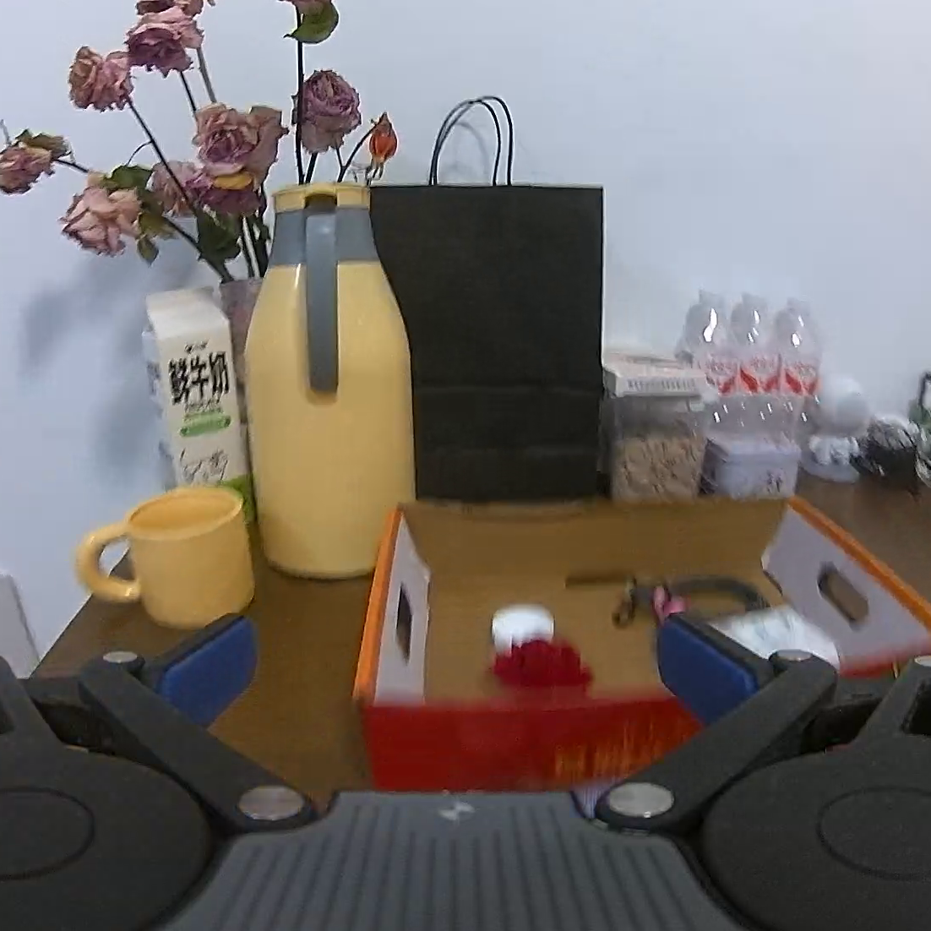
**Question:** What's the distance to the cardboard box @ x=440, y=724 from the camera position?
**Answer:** 26.2 cm

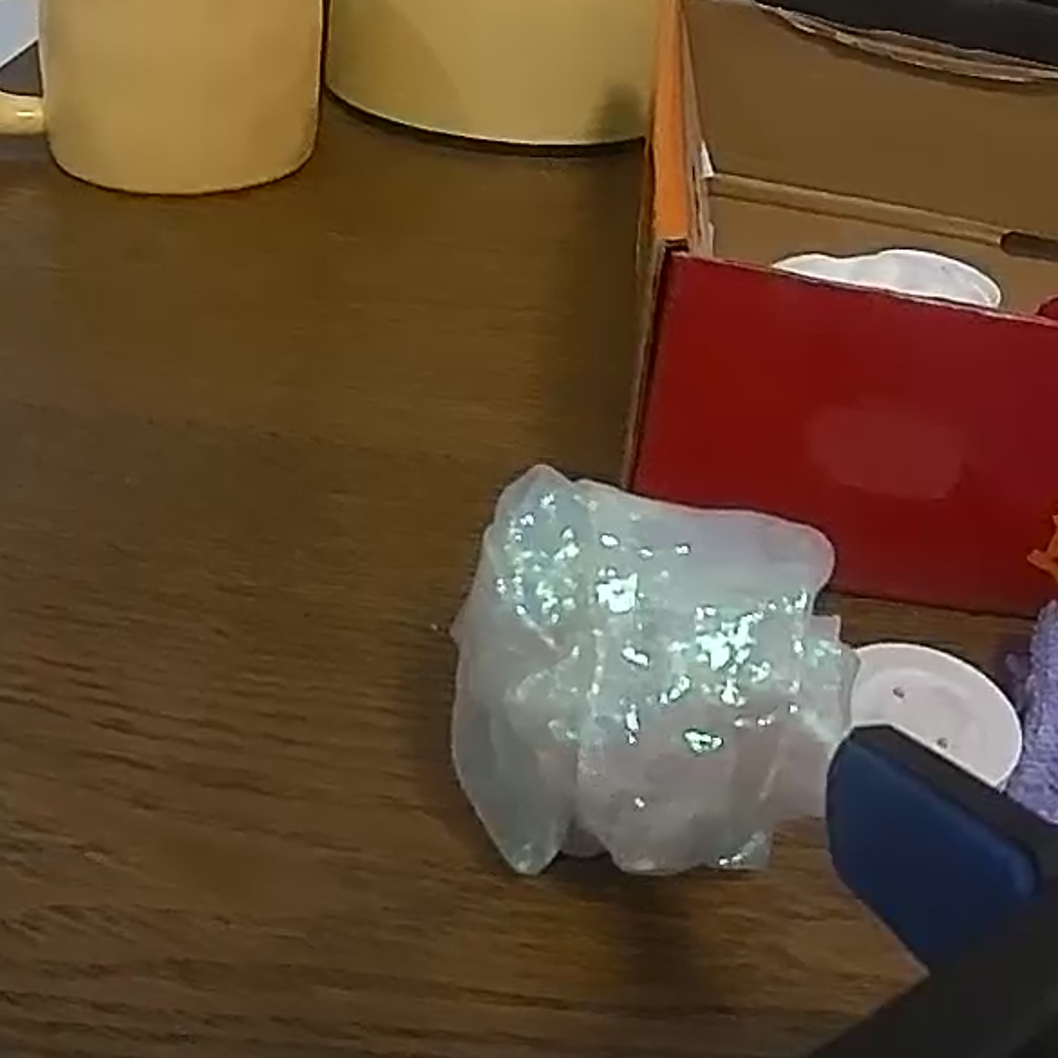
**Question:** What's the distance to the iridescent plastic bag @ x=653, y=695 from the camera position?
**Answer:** 17.7 cm

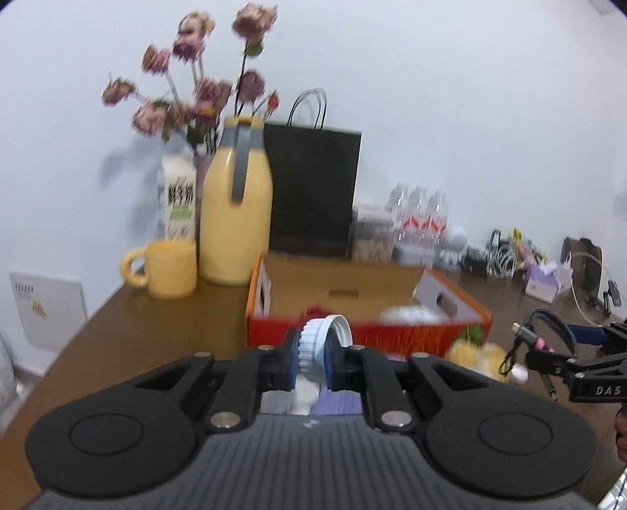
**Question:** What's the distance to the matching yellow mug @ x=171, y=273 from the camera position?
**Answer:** 44.3 cm

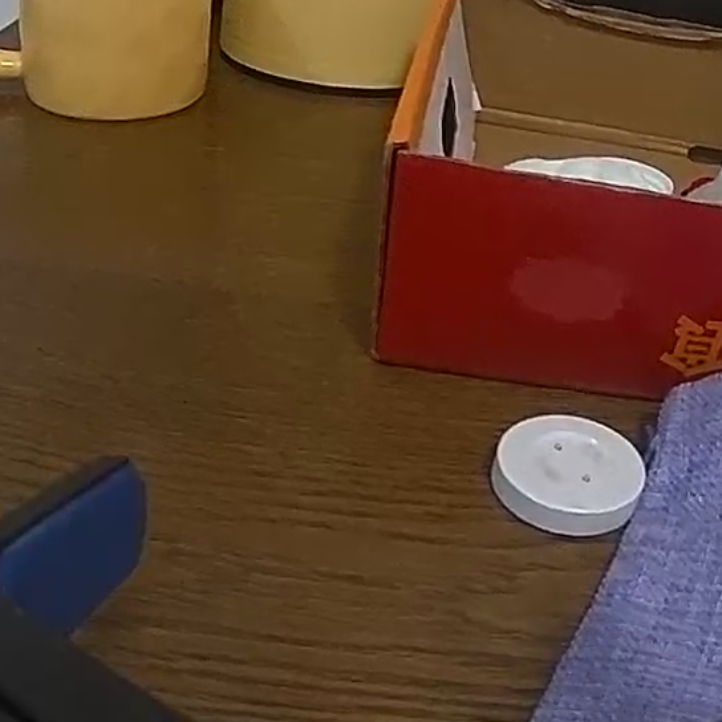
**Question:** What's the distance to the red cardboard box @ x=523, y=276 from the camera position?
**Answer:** 28.2 cm

